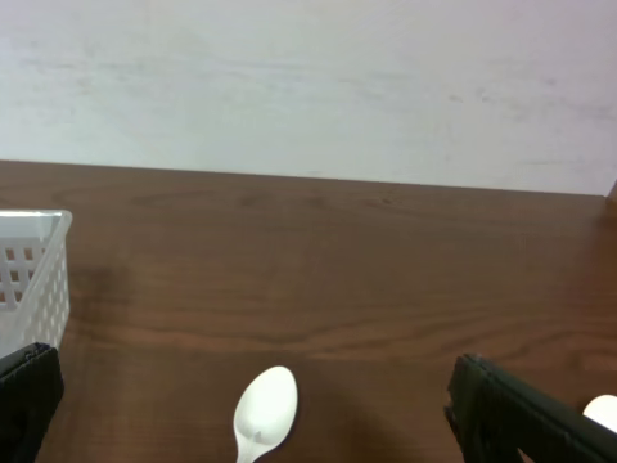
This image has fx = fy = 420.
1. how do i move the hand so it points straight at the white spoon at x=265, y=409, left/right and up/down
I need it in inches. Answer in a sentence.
Centering the claw on the white spoon at x=265, y=409 means moving it 0.3 inches to the right and 6.0 inches down.
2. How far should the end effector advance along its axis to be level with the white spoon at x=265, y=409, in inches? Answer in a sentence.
The approach-axis offset between the TCP and the white spoon at x=265, y=409 is 5.1 inches.
